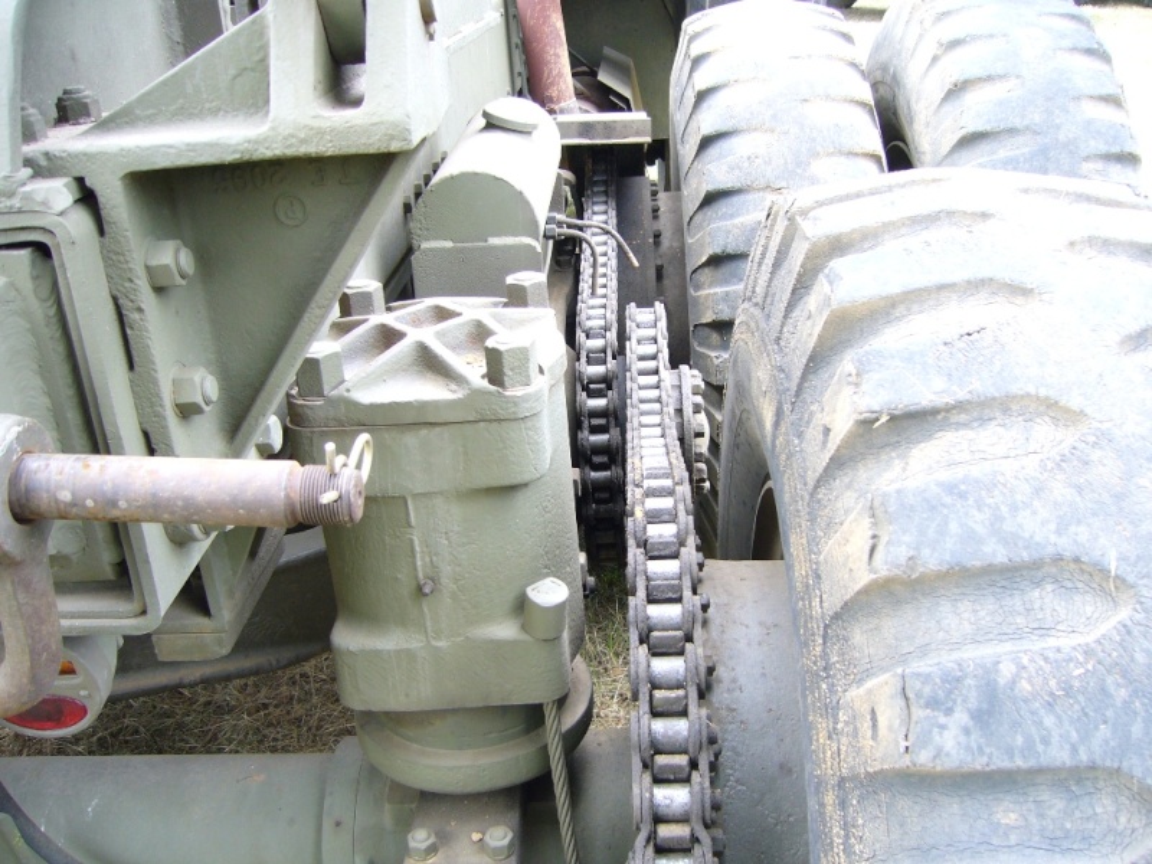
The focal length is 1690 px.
Question: Please give distance of the rusty metal rod seen at 185,491 from the green painted gearbox seen at 448,501. (in feet) Round it.
Answer: 1 foot.

Question: Find the depth of the green painted gearbox. (in feet) Round it.
Answer: 5 feet.

Question: How far is the rusty metal rod seen at 185,491 from me, looking through this camera (feet)? Round it.
Answer: 4 feet.

Question: I want to know how far the surface at 2,700 is from the camera. (in feet) Round it.
Answer: 4 feet.

Question: The surface at 23,438 — depth (feet)? Round it.
Answer: 4 feet.

Question: how far away is the surface at 462,268 from the camera in this shot
(in feet) Round it.
Answer: 6 feet.

Question: So how far away from us is the surface at 763,542 in this picture (feet)? Round it.
Answer: 6 feet.

